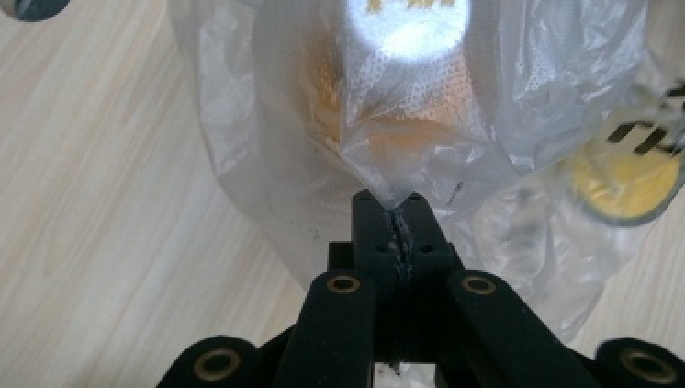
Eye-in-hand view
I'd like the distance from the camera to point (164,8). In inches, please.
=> 10.5in or so.
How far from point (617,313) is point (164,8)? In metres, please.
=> Somewhere around 0.355m.
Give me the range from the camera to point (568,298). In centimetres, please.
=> I'd say 24.7cm.
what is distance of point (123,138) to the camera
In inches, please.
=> 9.9in, roughly.
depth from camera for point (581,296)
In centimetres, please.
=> 24.8cm or so.
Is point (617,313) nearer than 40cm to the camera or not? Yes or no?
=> Yes.
